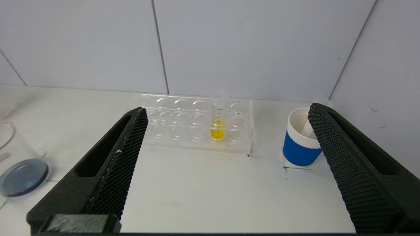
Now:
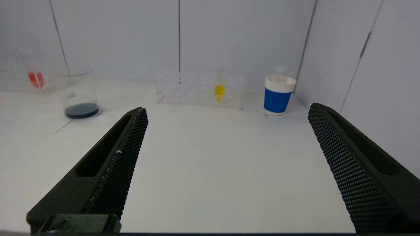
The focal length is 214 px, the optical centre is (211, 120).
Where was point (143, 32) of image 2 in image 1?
[104, 31]
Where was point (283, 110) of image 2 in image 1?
[309, 163]
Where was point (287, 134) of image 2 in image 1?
[316, 222]
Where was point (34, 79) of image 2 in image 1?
out of view
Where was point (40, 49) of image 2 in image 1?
out of view
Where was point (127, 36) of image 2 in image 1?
[83, 37]
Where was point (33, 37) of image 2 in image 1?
out of view
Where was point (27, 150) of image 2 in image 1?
out of view
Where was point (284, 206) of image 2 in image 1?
out of view
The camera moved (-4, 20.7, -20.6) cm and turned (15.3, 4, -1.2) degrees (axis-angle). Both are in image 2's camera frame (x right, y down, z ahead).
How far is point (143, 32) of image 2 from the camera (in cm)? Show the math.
Same point in image 1: (104, 31)
Lens distortion: small
Without the rotation = (104, 31) rotated by (-15.3, -4, 1.2) degrees = (95, 88)
Parallax in y = 88 - 32 = 56 px
Pixels from centre = 88 - 120 = -32 px
Depth = (focal length · move down - pixels from centre · move ahead) / parallax = (214 · 20.7 - (-32) · (-20.6)) / 56 = (4429.8 - 659.2) / 56 = 3770.6 / 56 = 67.3 cm
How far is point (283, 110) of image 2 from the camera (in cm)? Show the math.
Same point in image 1: (309, 163)
Lens distortion: small
Without the rotation = (309, 163) rotated by (-15.3, -4, 1.2) degrees = (298, 227)
Parallax in y = 227 - 110 = 117 px
Pixels from centre = 227 - 120 = 107 px
Depth = (focal length · move down - pixels from centre · move ahead) / parallax = (214 · 20.7 - 107 · (-20.6)) / 117 = (4429.8 - (-2204.2)) / 117 = 6634 / 117 = 56.7 cm
